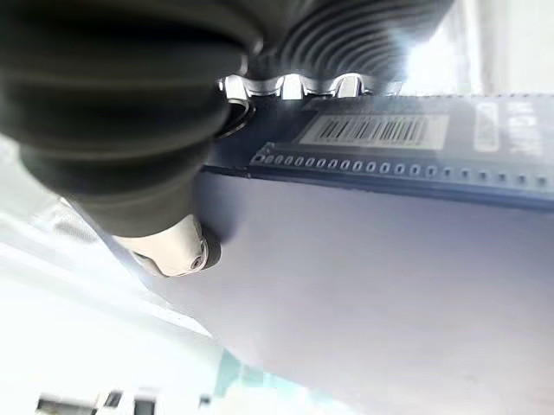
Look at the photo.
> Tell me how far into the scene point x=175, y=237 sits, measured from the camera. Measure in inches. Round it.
4
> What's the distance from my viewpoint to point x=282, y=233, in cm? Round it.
11
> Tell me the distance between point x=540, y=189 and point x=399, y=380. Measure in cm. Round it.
17
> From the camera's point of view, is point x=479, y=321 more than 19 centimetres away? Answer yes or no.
No
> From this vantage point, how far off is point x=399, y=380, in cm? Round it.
18
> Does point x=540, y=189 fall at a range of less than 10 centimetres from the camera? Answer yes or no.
Yes
